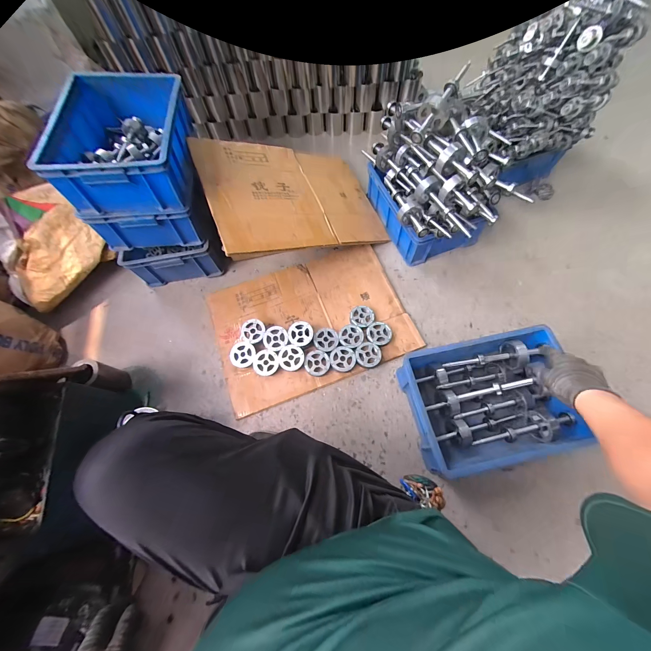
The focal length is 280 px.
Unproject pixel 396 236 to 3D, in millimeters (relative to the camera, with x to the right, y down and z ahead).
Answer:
(265, -330, 1043)

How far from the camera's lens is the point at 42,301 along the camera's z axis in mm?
926

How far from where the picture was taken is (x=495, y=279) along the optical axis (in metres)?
0.976

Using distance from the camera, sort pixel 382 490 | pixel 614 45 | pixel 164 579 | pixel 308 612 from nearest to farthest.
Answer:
pixel 308 612 < pixel 382 490 < pixel 164 579 < pixel 614 45

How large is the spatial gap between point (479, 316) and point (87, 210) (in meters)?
1.223

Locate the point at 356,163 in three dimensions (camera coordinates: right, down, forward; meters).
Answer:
(0.169, -0.867, 1.499)

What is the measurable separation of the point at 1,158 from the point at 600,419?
77.54 inches

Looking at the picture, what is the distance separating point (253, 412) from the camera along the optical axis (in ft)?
2.737

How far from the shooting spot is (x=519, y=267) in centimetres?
99.4

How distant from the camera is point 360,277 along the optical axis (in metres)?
1.006

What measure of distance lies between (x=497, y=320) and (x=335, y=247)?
0.616 metres

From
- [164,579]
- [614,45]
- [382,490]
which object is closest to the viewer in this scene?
[382,490]

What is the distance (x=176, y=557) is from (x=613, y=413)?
2.006 feet

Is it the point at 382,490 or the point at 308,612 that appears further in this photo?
the point at 382,490

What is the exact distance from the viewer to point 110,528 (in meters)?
0.330

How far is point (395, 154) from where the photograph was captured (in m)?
0.938

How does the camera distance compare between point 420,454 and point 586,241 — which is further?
point 586,241

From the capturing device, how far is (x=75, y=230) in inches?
38.85

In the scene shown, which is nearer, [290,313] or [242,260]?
[290,313]

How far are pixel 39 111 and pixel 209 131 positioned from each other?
0.687m

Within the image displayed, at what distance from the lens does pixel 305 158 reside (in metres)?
1.155

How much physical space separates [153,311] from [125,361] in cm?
19.6

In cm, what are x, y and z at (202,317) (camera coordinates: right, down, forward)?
(-42.1, -2.8, 95.3)
